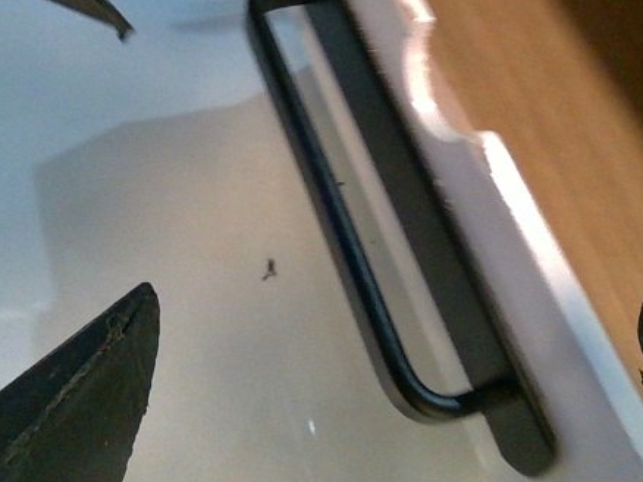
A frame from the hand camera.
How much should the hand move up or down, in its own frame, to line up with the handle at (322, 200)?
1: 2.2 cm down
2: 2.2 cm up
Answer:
1
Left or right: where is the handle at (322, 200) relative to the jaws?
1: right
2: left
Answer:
2
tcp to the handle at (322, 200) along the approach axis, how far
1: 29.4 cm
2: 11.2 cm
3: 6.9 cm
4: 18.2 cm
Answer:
3
